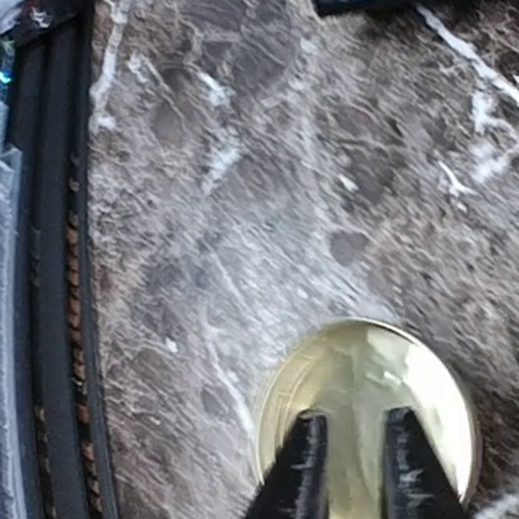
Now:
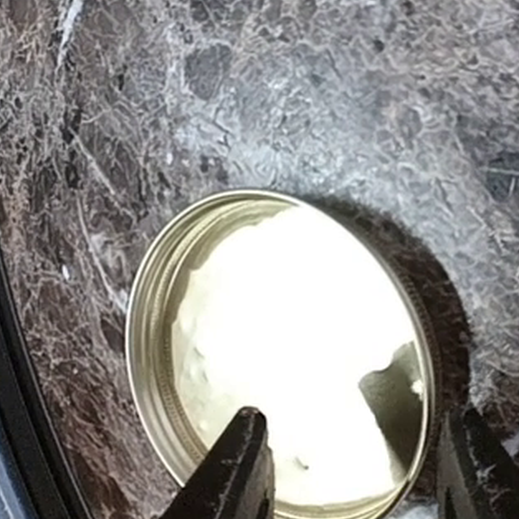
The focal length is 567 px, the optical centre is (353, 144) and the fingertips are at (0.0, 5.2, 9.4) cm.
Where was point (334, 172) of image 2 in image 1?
[427, 332]
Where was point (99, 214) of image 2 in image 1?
[225, 314]
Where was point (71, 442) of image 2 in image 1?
[127, 475]
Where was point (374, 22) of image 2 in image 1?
[469, 253]
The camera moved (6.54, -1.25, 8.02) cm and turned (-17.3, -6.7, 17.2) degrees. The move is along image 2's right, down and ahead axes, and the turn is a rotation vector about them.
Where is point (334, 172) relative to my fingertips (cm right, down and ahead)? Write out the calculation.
Match in image 1: (427, 332)
Lens distortion: small
With the camera's turn undone = (427, 332) rotated by (17.3, 6.7, -17.2) degrees = (517, 120)
Parallax in x = 517 - 334 = 183 px
Pixels from centre = 517 - 353 = 164 px
Depth = (focal length * move right - pixels from centre * move ahead) / parallax = (567 * 6.54 - 164 * 8.02) / 183 = (3708.18 - 1315.28) / 183 = 2392.9 / 183 = 13.1 cm
Right of the camera = (x - centre x) * depth / focal length = (334 - 353) * 13.1 / 567 = -0.4 cm
Down from the camera = (y - centre y) * depth / focal length = (172 - 144) * 13.1 / 567 = 0.6 cm
From the fingertips = (right, down, depth) - fingertips = (-0.4, 0.6, 13.1) - (0.0, 5.2, 9.4) = (-0.4, -4.6, 3.7) cm
Between the fingers? no
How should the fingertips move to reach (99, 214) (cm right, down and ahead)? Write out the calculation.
Match in image 1: (225, 314)
Lens distortion: significant, but it mostly cancels in the depth
With the camera's turn undone = (225, 314) rotated by (17.3, 6.7, -17.2) degrees = (325, 157)
Parallax in x = 325 - 99 = 226 px
Pixels from centre = 325 - 353 = -28 px
Depth = (focal length * move right - pixels from centre * move ahead) / parallax = (567 * 6.54 - (-28) * 8.02) / 226 = (3708.18 - (-224.56)) / 226 = 3932.74 / 226 = 17.4 cm
Right of the camera ~ -8.4 cm
Down from the camera ~ 2.3 cm
From the fingertips = (right, down, depth) - fingertips = (-8.4, 2.3, 17.4) - (0.0, 5.2, 9.4) = (-8.4, -2.9, 8.0) cm
Between the fingers? no
